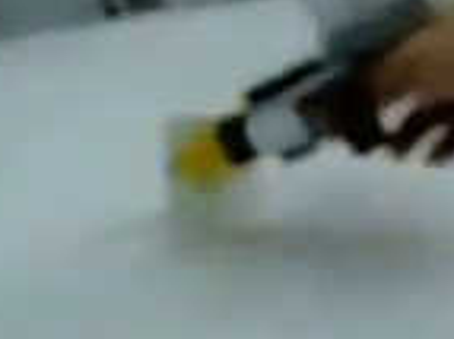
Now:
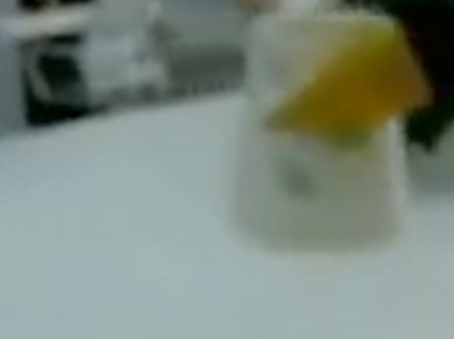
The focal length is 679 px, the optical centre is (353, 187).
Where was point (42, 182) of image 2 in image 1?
[132, 56]
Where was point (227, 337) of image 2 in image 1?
[324, 175]
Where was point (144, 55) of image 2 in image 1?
out of view
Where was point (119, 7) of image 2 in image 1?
out of view
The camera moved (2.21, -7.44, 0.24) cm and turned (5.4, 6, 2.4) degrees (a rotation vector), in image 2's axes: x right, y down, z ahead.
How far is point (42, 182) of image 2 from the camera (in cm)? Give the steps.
In image 1: (132, 56)
Lens distortion: too large to triangulate
Estimated depth ≈ 83.8 cm
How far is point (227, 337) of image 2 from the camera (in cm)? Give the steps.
In image 1: (324, 175)
Lens distortion: too large to triangulate
Estimated depth ≈ 51.1 cm
